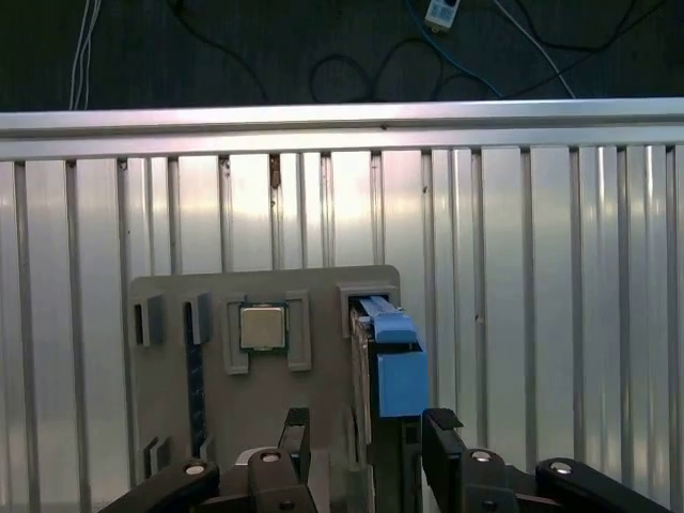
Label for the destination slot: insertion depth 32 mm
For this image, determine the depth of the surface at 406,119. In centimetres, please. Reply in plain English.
Roughly 33.4 cm.
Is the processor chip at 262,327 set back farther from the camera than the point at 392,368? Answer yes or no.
yes
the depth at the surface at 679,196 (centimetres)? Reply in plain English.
About 34.2 cm.
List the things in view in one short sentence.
A grey holder with a processor chip, a dark strip-like part and a part with a blue tab sits on a ridged metal surface, with cables beyond it and black gripper fingers in front.
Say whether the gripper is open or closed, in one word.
Open
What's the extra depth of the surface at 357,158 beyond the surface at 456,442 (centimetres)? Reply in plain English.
21.2 cm, approximately.
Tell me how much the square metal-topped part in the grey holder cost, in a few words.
Can't tell from the photo.
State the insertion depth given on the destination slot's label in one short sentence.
The insertion depth is 32 mm.
